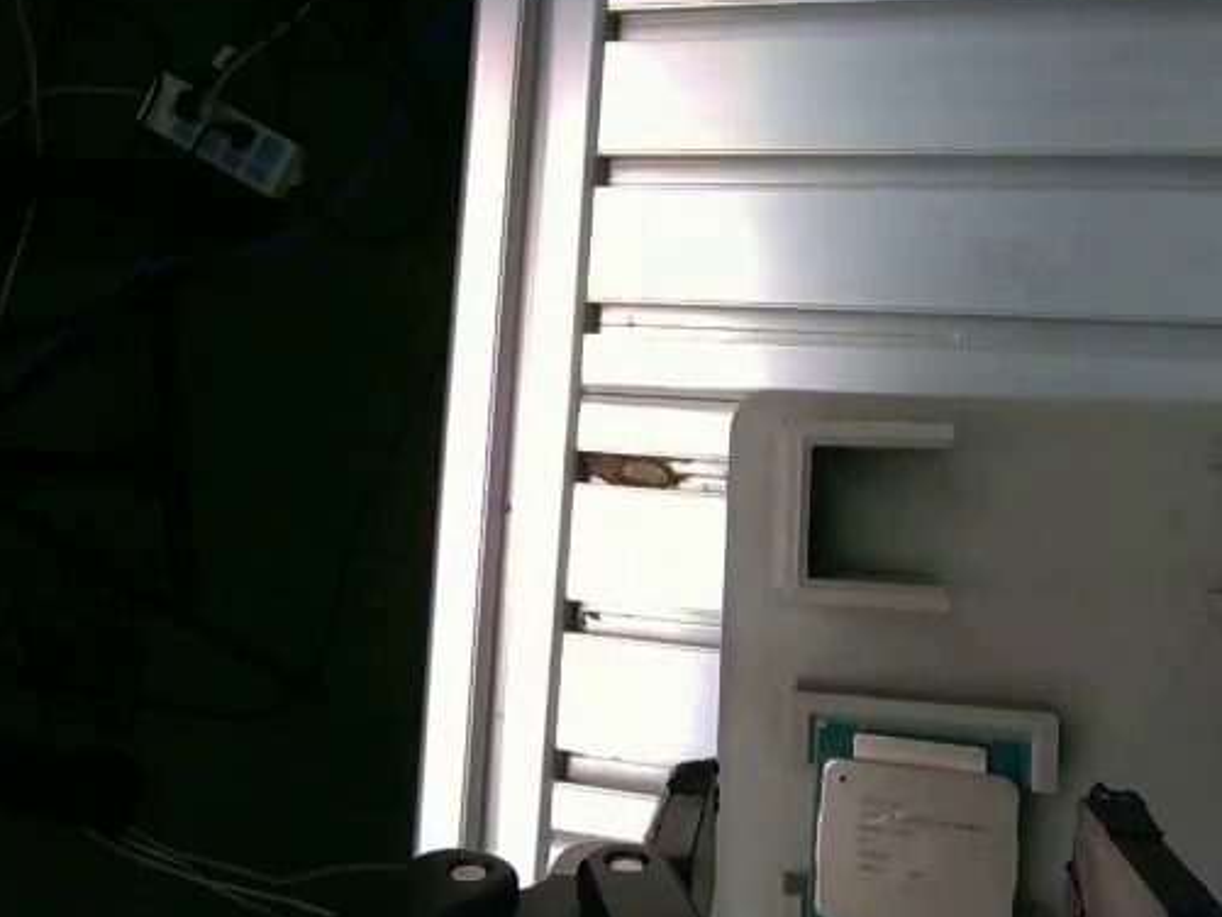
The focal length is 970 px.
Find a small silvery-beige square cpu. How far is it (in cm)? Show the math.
Location: (918, 845)
Edge pixels: (817, 842), (1018, 863)
Apparent span = √((1018 - 817)² + (863 - 842)²) = 202 px
Real span ≈ 4.3 cm
Distance = focal length · real span / apparent span = 970 · 4.3 / 202 = 20.6 cm
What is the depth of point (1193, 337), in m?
0.221
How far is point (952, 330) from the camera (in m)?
0.234
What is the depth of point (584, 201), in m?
0.254
